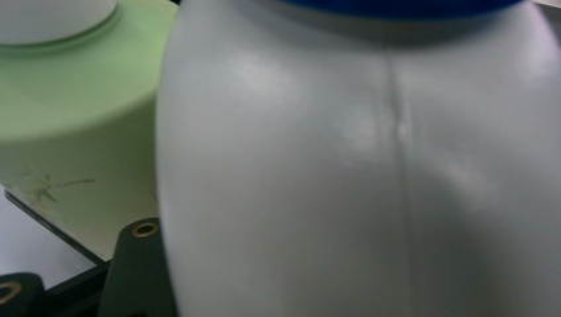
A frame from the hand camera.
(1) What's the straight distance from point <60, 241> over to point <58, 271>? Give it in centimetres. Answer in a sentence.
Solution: A string stretched from point <60, 241> to point <58, 271> would measure 2.6 cm.
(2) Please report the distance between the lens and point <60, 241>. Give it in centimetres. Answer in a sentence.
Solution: Point <60, 241> sits 23.6 cm from the camera.
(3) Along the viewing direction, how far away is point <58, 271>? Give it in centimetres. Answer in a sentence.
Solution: Relative to the camera, point <58, 271> sits at a depth of 22.2 cm.
